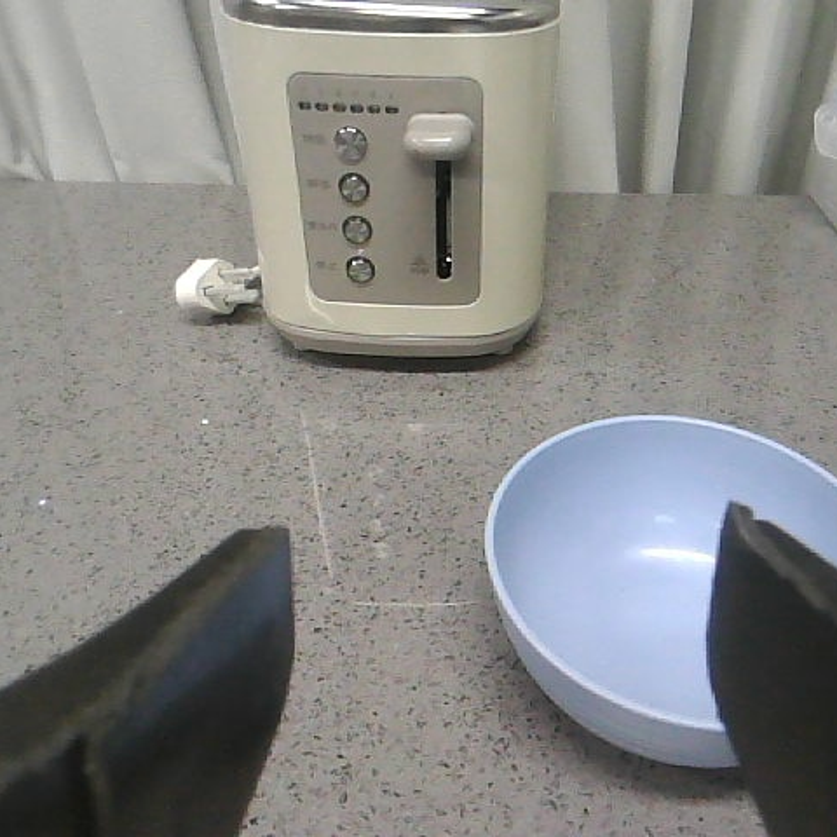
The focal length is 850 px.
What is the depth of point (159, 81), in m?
0.610
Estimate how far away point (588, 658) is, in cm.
30.3
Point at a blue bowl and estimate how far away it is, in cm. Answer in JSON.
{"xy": [605, 518], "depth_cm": 33.8}
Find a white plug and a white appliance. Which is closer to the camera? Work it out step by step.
White plug: at (213, 286), depth ~ 47.3 cm
White appliance: at (391, 121), depth ~ 36.9 cm
Compare the depths: 36.9 < 47.3
Closer: white appliance
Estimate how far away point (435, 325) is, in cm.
42.8
